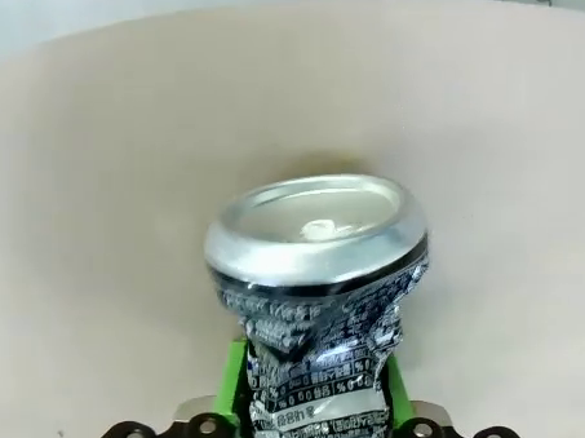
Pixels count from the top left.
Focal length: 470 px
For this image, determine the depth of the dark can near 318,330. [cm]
It's 10.3 centimetres away.
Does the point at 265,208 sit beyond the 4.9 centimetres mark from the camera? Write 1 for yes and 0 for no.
1
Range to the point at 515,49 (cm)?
About 11.8 centimetres from the camera.
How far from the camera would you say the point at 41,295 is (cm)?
Close to 14.1 centimetres.
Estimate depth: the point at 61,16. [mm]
Approximately 547 millimetres.
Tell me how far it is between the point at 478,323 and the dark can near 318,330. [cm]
It's about 7.7 centimetres.
